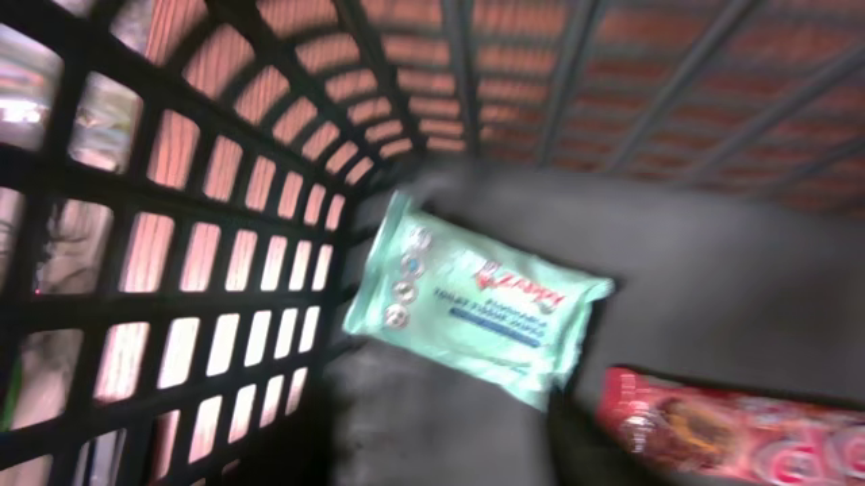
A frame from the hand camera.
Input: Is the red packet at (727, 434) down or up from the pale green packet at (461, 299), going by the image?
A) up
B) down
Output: B)
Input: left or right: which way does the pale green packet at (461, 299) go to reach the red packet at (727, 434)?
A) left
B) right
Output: B)
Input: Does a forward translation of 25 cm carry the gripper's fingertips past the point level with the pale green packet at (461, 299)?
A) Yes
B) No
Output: A)
